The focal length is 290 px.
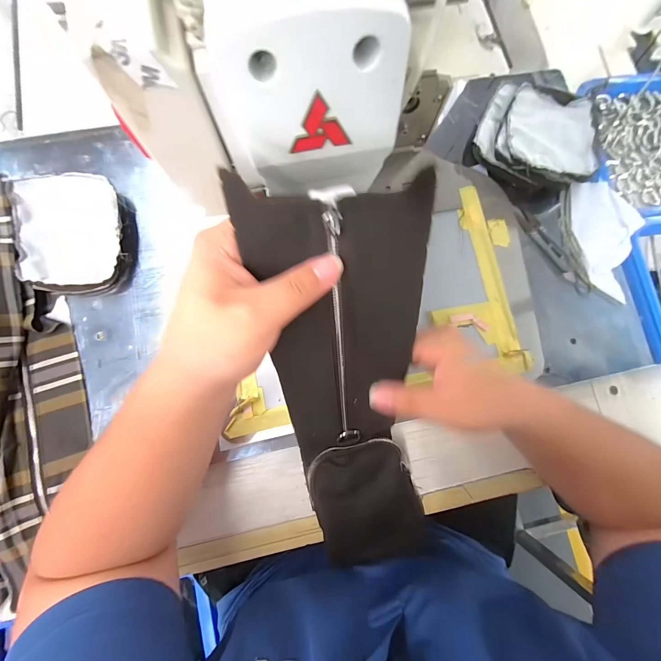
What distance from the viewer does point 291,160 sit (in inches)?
7.58

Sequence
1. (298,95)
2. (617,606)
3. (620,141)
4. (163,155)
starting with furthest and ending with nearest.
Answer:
(620,141) → (617,606) → (163,155) → (298,95)

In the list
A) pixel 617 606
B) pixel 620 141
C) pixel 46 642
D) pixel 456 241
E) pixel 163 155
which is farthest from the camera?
pixel 620 141

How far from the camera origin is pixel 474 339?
0.359m

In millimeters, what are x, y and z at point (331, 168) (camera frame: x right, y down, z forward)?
(2, -116, 211)

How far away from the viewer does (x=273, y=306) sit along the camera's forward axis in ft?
0.556

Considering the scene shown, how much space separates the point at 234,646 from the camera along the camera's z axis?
223 mm

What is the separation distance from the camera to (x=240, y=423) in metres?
0.340

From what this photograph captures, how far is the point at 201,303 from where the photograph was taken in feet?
0.548

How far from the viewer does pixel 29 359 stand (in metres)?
0.348

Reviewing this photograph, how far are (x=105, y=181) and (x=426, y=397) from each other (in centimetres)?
43.4

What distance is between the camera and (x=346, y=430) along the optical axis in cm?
33.6

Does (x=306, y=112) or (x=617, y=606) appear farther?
(x=617, y=606)

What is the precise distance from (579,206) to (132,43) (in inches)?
19.61

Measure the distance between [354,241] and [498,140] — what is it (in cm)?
36.1

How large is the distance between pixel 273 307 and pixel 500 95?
0.481 meters

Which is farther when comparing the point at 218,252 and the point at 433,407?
the point at 433,407

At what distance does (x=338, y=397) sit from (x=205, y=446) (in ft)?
0.418

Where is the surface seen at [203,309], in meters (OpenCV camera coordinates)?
(-0.071, -0.012, 0.167)

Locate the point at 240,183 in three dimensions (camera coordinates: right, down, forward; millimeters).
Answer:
(-47, -78, 158)

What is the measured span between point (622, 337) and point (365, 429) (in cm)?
36.0

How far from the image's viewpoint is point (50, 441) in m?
0.336
